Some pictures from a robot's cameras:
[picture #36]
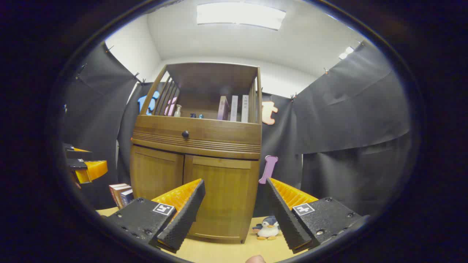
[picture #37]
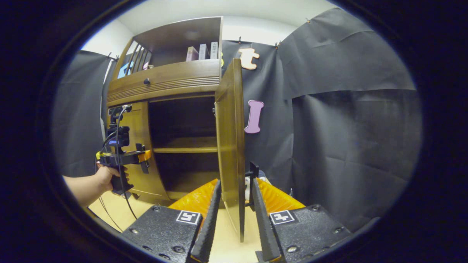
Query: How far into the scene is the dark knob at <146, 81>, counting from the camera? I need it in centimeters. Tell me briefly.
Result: I'd estimate 35.0 centimetres.
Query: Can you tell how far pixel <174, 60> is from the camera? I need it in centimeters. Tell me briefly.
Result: The depth is 71.6 centimetres.
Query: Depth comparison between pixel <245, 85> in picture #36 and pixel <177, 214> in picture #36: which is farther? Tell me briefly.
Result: The more distant is pixel <245, 85> in picture #36.
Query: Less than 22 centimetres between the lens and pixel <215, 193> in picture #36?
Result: No
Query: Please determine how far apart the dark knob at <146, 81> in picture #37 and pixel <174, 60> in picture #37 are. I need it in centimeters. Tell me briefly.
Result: ~55.1 centimetres
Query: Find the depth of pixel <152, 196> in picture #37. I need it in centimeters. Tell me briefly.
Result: Pixel <152, 196> in picture #37 sits about 43.4 centimetres away.
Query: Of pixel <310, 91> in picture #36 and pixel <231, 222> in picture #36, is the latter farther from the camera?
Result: No
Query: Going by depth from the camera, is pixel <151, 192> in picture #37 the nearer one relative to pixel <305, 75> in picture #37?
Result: Yes
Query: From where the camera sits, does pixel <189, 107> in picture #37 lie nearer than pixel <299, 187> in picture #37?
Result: Yes
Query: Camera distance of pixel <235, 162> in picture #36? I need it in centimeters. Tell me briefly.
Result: Around 40.5 centimetres.
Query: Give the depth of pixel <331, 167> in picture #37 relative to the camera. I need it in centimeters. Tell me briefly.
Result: The camera is 51.9 centimetres from pixel <331, 167> in picture #37.
